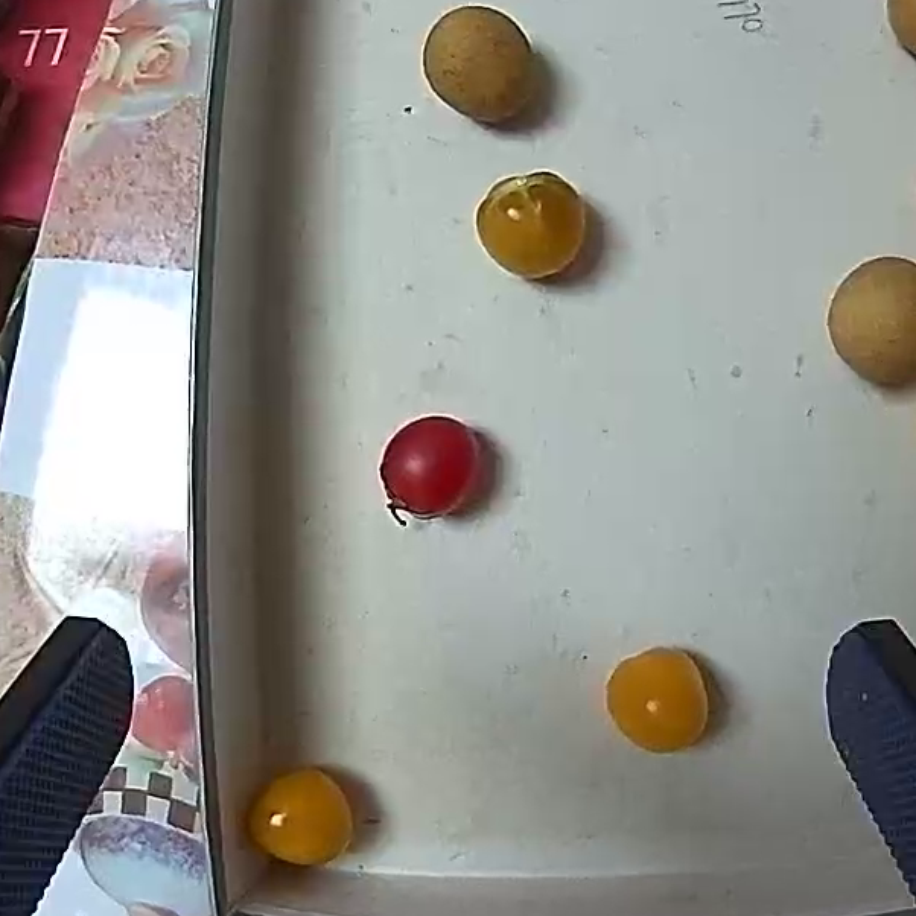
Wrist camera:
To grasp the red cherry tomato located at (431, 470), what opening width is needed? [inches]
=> 0.8 in
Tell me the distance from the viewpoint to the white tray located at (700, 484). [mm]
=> 198 mm
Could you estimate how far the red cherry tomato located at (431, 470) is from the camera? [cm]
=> 19.0 cm
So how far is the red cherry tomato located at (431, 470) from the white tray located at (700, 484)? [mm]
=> 58 mm
